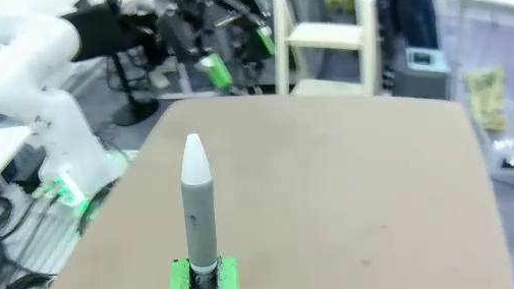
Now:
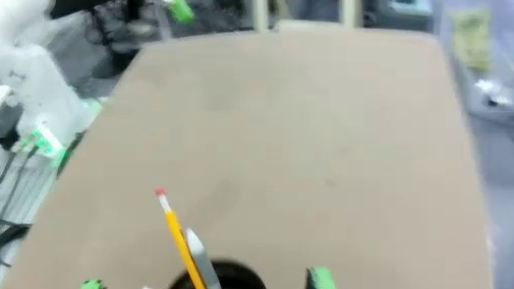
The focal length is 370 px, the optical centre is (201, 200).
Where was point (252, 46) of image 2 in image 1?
[281, 109]
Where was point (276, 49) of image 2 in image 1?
[305, 114]
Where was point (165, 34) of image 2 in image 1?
[185, 86]
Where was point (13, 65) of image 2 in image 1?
[40, 110]
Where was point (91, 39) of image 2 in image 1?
[112, 85]
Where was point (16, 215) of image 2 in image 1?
[34, 262]
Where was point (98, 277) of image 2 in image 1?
out of view
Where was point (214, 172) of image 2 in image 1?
[244, 239]
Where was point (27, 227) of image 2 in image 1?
[48, 277]
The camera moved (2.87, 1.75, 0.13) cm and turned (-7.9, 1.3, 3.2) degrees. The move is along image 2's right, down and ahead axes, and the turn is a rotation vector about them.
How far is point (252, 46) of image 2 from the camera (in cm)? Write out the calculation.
Same point in image 1: (281, 109)
Lens distortion: too large to triangulate
Depth by eye ~ 63.4 cm
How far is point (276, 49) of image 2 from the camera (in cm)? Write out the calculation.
Same point in image 1: (305, 114)
Lens distortion: too large to triangulate
Depth by eye ~ 61.0 cm
